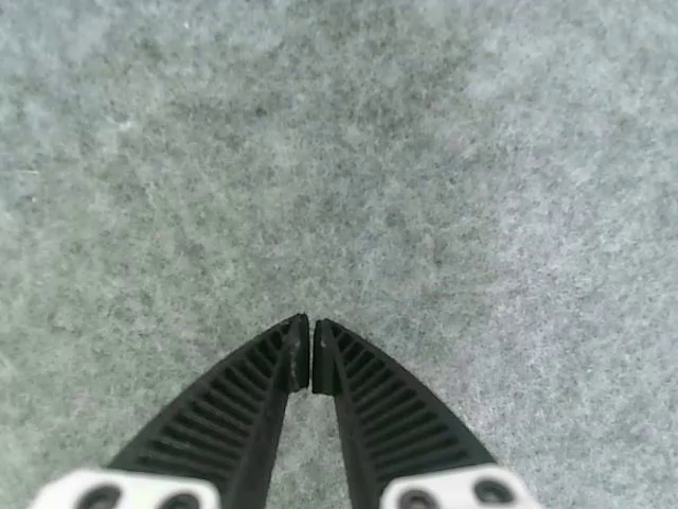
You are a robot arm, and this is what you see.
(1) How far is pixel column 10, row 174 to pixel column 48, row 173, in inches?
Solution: That's roughly 0.4 inches.
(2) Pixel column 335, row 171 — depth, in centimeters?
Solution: 12.9 centimeters, roughly.
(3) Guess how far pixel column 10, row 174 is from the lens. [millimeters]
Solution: Somewhere near 121 millimeters.
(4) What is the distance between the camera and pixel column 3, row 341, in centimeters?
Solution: I'd say 12.5 centimeters.
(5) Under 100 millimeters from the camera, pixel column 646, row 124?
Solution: No
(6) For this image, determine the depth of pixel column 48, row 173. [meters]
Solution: 0.121 meters, roughly.
